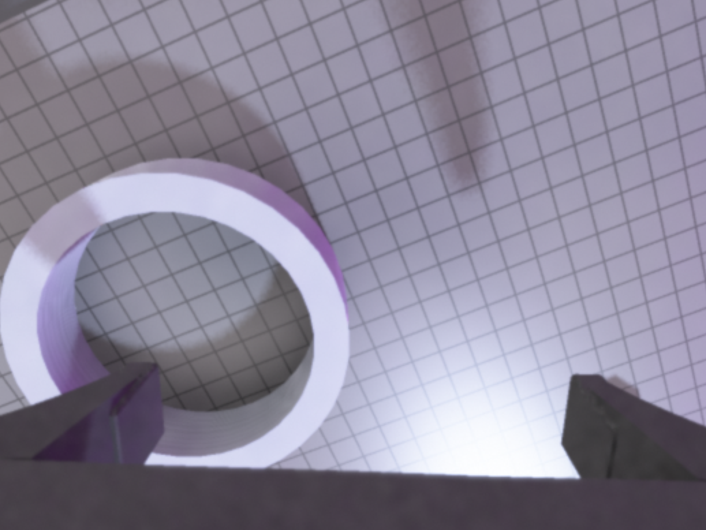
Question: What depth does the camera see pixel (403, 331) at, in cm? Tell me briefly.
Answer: From the lens, pixel (403, 331) is about 18.5 cm away.

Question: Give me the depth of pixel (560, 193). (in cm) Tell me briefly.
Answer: The estimated depth of pixel (560, 193) from the camera is 17.1 cm.

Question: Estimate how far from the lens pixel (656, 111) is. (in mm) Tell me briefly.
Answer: The distance from the camera to pixel (656, 111) is 165 mm.

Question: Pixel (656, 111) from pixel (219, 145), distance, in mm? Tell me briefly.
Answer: The distance separating pixel (656, 111) and pixel (219, 145) is roughly 126 mm.

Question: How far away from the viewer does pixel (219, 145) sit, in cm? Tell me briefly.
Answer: Along the camera's viewing axis, pixel (219, 145) is 16.3 cm out.

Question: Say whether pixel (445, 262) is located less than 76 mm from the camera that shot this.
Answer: no

